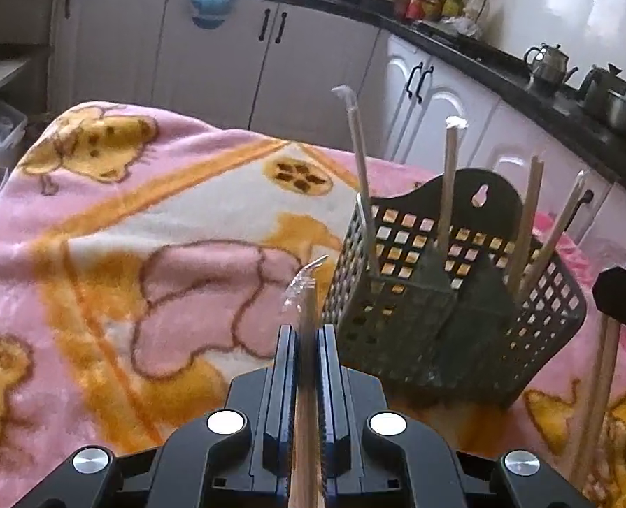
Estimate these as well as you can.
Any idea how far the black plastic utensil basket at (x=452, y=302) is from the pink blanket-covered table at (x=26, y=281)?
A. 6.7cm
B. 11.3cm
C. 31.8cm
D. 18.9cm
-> C.
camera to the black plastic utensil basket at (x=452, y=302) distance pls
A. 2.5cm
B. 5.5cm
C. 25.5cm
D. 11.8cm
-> C.
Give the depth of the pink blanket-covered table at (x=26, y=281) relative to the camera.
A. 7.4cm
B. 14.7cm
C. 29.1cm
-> C.
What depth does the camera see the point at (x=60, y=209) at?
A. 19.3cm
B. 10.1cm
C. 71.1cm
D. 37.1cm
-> D.
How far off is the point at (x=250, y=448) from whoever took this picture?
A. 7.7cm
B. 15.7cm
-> A.
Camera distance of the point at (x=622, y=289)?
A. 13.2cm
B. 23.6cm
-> A.
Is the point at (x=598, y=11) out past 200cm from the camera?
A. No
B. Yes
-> A.
